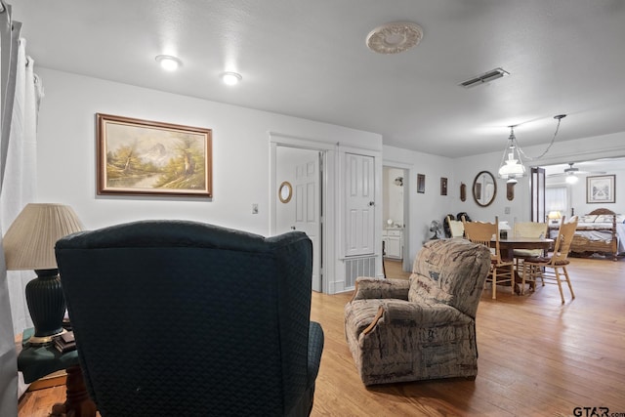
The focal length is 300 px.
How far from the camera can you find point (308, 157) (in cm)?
439

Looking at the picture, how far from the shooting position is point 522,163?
5711 mm

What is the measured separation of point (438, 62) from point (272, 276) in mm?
2418

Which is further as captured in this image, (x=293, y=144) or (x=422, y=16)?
(x=293, y=144)

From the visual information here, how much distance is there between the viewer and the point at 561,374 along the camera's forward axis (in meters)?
2.00

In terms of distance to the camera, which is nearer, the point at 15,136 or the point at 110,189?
the point at 15,136

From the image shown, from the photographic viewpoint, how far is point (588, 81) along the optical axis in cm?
276

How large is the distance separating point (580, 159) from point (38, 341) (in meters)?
7.04

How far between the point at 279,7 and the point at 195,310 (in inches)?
69.3

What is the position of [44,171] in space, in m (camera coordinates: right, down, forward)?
(-2.21, -0.31, 2.46)

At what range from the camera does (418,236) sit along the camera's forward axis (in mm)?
6184

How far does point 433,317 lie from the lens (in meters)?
1.84

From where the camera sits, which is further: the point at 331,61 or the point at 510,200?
the point at 510,200

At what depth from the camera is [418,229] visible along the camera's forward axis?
618 cm

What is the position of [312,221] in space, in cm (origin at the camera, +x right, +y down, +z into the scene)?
(-1, 18, 430)

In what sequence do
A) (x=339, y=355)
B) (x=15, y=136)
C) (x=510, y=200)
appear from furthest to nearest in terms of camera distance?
(x=510, y=200), (x=339, y=355), (x=15, y=136)

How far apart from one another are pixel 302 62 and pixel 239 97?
0.99 metres

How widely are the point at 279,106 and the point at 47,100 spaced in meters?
2.08

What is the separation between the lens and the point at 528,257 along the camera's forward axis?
13.4 feet

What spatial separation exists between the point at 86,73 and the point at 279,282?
117 inches

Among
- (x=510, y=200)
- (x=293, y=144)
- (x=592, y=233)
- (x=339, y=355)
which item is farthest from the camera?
(x=592, y=233)

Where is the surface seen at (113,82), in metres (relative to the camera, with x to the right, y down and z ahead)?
(-1.83, -1.16, 2.74)

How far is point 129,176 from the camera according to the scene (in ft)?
9.07
